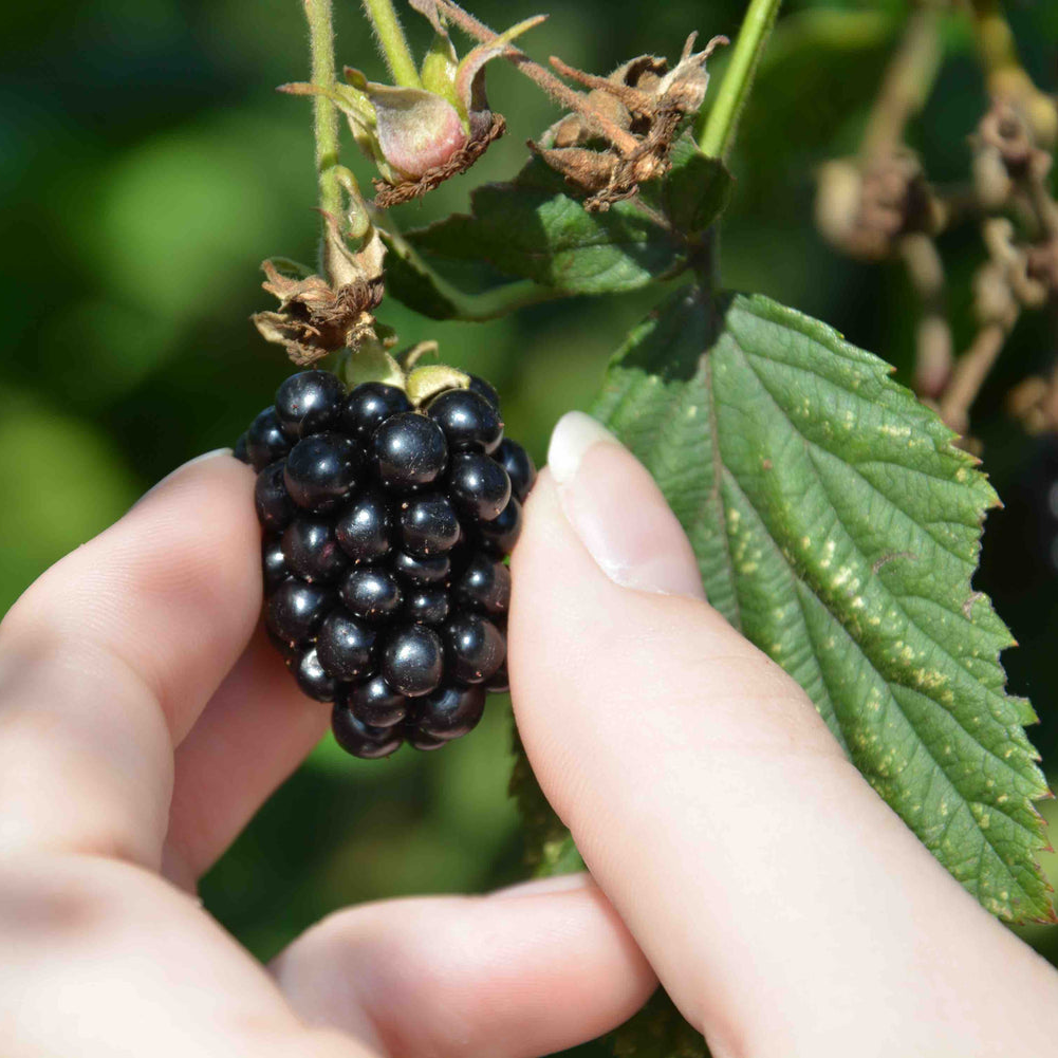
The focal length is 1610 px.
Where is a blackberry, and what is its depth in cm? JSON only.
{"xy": [387, 553], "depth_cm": 10.7}
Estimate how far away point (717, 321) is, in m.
0.121
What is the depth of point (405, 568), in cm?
10.7
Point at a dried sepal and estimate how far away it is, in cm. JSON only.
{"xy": [626, 123], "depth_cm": 10.4}
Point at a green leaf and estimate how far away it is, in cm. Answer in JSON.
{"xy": [848, 562], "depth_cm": 11.6}
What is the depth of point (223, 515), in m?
0.115
